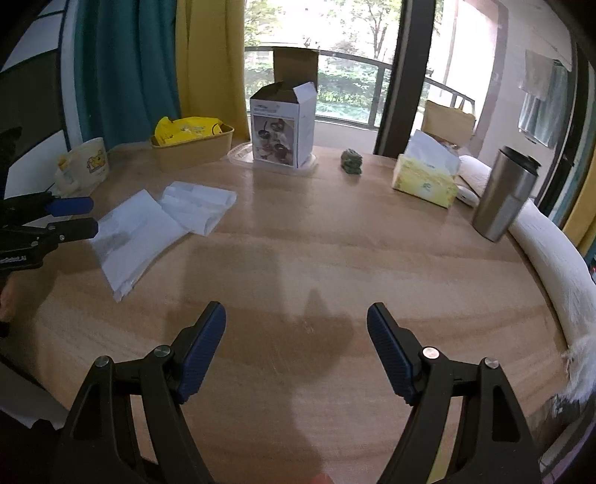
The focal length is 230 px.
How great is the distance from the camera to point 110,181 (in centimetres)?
33.3

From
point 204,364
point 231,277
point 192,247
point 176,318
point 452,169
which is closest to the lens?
point 204,364

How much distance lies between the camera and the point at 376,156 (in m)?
0.502

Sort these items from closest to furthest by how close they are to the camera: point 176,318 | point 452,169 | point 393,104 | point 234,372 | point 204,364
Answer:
point 204,364 → point 234,372 → point 176,318 → point 452,169 → point 393,104

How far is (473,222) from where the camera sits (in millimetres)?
325

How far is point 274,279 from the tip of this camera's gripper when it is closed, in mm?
91

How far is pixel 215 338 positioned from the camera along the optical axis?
0.097 m

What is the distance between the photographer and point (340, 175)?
0.394 metres

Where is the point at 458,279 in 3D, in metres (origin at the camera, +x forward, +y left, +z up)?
(0.233, -0.203, -0.041)

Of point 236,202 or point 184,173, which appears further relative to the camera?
point 184,173

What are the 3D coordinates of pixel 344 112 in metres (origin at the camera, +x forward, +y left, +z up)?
(1.733, -0.422, 1.170)

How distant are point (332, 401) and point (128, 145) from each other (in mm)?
737

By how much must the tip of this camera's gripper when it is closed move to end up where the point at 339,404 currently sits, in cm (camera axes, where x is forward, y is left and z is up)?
(0.7, -3.1, -7.8)

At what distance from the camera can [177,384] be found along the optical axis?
5.9cm

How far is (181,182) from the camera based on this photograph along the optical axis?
30.5cm

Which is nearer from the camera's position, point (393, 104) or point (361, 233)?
point (361, 233)

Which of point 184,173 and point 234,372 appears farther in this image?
point 184,173

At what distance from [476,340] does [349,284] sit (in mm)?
159

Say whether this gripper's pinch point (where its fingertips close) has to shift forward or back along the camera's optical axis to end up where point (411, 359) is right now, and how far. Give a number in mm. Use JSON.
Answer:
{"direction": "back", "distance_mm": 61}

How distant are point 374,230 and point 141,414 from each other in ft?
1.048

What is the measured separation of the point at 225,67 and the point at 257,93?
160 millimetres

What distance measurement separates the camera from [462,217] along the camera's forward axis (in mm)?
344

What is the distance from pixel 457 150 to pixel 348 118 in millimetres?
1651

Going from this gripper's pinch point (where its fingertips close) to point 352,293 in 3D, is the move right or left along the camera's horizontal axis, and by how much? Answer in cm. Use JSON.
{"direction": "right", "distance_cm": 5.3}

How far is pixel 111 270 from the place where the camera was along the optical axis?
19.2 cm

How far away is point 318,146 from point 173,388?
535mm

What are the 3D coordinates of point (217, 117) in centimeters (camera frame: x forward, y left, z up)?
(44.8, 18.1, 29.9)
